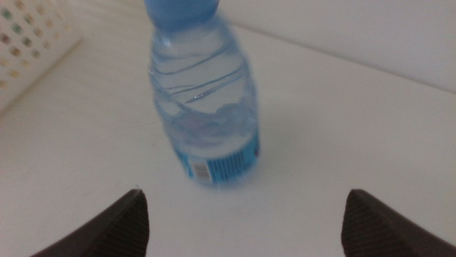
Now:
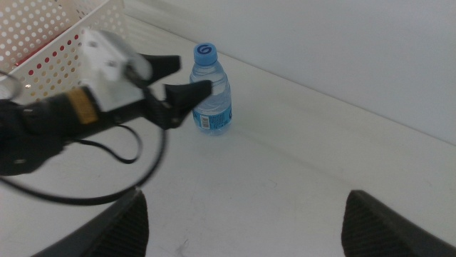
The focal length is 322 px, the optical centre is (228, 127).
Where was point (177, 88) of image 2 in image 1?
moved
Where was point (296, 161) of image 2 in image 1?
hidden
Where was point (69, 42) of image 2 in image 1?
out of view
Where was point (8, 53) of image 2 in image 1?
out of view
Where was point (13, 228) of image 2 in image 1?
out of view
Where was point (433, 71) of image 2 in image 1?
out of view
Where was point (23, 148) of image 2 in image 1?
moved
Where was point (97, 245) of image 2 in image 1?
on the gripper
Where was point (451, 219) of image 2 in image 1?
out of view
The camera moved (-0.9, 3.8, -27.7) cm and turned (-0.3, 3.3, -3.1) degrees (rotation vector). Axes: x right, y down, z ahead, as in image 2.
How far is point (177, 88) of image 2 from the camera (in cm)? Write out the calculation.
Match in image 1: it moved, so can't triangulate
Depth by eye ≈ 37.8 cm
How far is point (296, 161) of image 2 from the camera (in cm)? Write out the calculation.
Match in image 1: hidden, so can't triangulate
Depth by eye ≈ 54.1 cm
